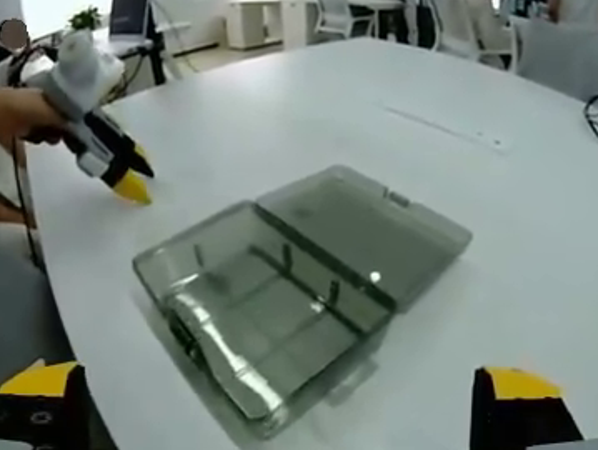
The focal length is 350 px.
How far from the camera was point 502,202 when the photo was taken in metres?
0.362

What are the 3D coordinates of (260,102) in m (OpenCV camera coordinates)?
(-0.070, -0.227, 0.623)

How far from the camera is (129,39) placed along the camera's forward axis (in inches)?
31.12

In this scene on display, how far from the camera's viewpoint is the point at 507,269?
28.5cm

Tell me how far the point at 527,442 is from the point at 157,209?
1.264 feet

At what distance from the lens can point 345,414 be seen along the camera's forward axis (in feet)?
0.653

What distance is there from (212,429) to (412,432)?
0.125 metres

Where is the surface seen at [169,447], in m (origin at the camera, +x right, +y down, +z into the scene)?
(-0.079, 0.141, 0.178)

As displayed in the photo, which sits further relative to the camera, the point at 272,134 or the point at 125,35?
the point at 125,35

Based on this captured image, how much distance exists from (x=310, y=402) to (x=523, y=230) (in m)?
0.281

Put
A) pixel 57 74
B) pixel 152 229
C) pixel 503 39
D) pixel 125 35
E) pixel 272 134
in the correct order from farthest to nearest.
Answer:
pixel 503 39, pixel 125 35, pixel 272 134, pixel 152 229, pixel 57 74

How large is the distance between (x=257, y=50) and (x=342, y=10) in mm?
1552

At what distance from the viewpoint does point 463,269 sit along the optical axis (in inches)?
11.42

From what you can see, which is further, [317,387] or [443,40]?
[443,40]

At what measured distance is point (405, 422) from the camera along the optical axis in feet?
0.626

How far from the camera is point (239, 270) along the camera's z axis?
297mm

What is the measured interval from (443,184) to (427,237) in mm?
136

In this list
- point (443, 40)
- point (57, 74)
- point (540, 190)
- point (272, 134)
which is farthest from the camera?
point (443, 40)

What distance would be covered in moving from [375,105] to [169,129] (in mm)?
361

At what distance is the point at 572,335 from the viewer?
220mm

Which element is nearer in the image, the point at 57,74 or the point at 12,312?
the point at 12,312

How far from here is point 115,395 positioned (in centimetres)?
20.4

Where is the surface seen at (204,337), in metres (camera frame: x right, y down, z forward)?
(-0.069, 0.084, 0.245)
